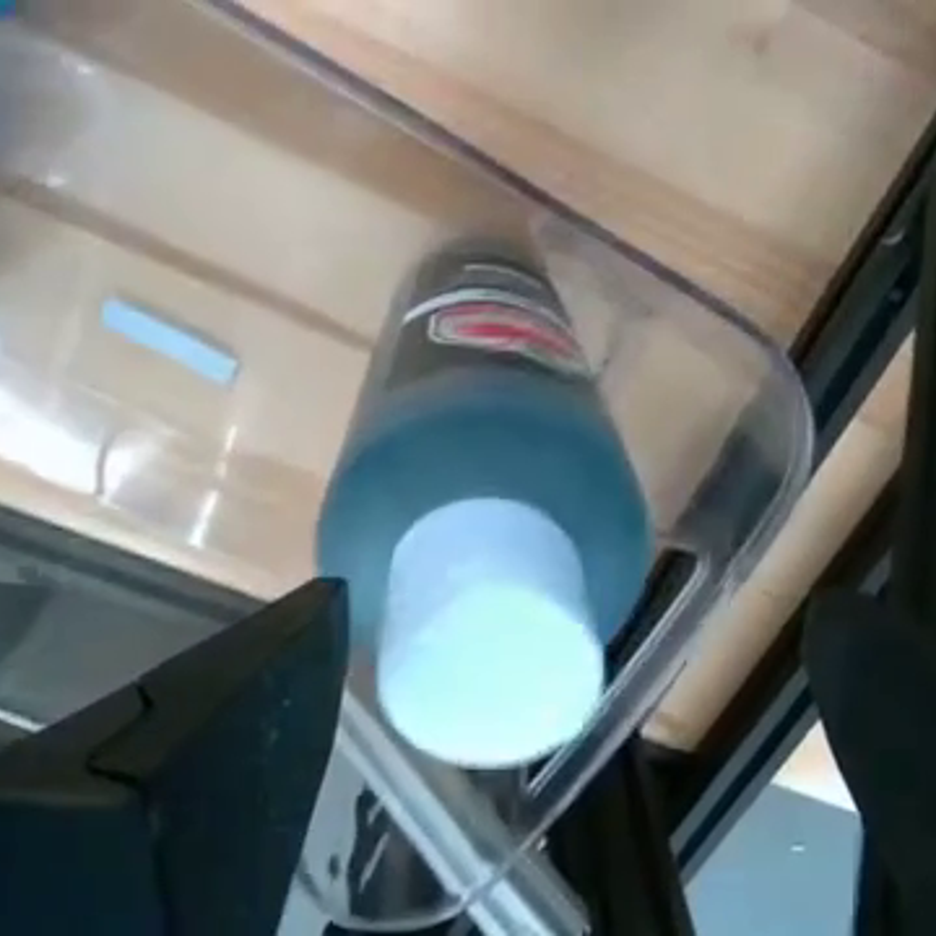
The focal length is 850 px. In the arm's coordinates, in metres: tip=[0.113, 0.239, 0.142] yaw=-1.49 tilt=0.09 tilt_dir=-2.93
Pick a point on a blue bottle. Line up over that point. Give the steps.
Blue bottle: pixel (484, 518)
Where the gripper would land: (581, 616)
Gap right in the image ≈ -0.013 m
Gap up in the image ≈ 0.013 m
Image right, in the arm's axes = (cos(yaw), sin(yaw)) = (cos(-1.49), sin(-1.49)) = (0.081, -0.997)
Image up, in the arm's axes = (-sin(yaw), cos(yaw)) = (0.997, 0.081)
Move = gap right × image right + gap up × image up = -0.013 × (0.081, -0.997) + 0.013 × (0.997, 0.081) = (0.012, 0.014) m
Goal = tip + move = (0.113, 0.239) + (0.012, 0.014) = (0.125, 0.253) m
Distance to move = √(0.012² + 0.014²) = 0.018 m
Lined up to begin with (within 0.02 m)? 0.018 < 0.02, so yes
